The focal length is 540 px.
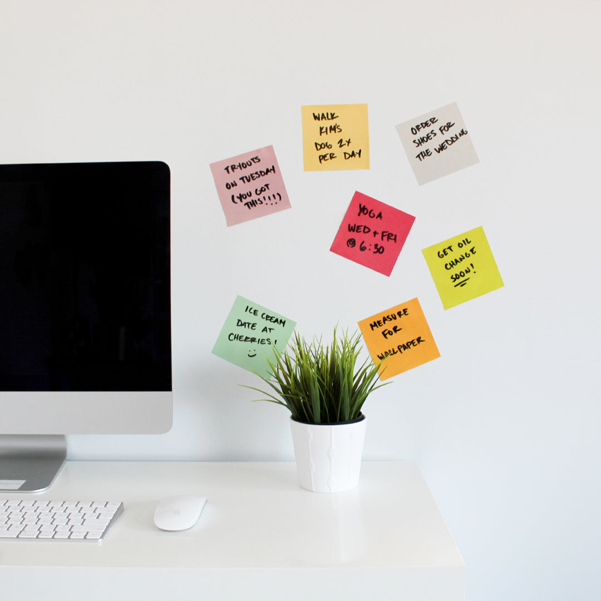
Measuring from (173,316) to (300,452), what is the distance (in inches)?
13.7

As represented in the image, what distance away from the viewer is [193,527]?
695 mm

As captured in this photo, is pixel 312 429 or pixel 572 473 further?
pixel 572 473

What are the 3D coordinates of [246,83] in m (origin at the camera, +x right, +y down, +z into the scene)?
(-0.09, -0.38, 0.96)

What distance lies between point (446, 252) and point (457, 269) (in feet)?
0.12

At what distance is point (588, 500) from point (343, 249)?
0.63 m

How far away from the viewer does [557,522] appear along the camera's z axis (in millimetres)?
976

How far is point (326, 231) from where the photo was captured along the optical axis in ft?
3.17

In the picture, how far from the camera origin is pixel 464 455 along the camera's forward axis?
3.20ft

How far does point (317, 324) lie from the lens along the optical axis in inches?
38.5

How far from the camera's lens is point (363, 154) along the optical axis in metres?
0.96

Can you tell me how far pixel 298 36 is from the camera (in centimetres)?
95

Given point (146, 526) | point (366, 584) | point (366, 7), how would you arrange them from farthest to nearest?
point (366, 7) → point (146, 526) → point (366, 584)

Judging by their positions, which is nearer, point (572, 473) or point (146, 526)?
point (146, 526)

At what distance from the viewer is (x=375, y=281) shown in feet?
3.18

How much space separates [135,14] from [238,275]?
0.49 meters

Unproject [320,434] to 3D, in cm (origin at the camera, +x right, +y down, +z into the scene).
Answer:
(3, 20, 79)

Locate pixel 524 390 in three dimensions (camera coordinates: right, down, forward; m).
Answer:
(0.40, 0.16, 0.97)

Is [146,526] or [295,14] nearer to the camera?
[146,526]

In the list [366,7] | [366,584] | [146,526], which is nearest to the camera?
[366,584]

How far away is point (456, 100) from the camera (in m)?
0.95

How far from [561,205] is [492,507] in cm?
55

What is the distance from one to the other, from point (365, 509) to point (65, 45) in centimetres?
92
